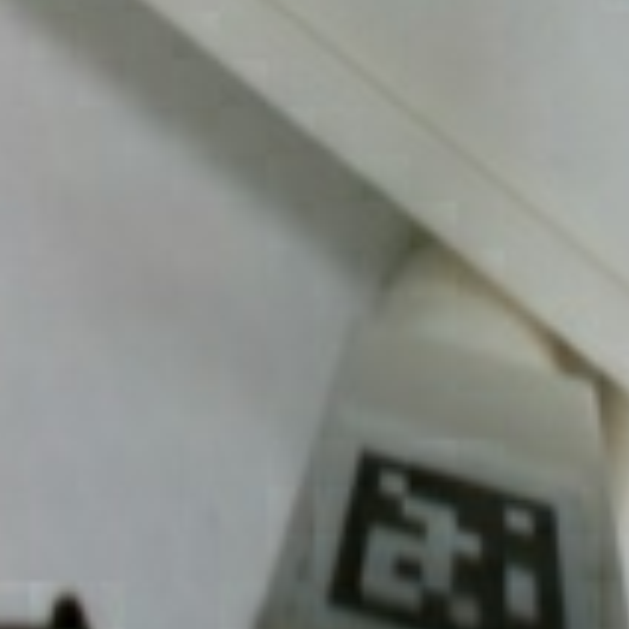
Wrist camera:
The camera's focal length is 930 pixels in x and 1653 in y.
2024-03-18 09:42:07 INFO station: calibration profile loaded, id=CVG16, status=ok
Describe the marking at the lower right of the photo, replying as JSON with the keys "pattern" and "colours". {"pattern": "blocky square grid, like a fiducial marker", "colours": ["black", "white"]}
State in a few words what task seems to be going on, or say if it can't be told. Can't be told from this view
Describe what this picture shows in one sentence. A blurry close-up shows a pale object bearing a black-and-white square marker, beside a long off-white edge that runs diagonally over a plain light surface.
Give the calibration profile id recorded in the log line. CVG16
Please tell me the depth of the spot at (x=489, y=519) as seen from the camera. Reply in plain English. Its depth is about 91 mm.
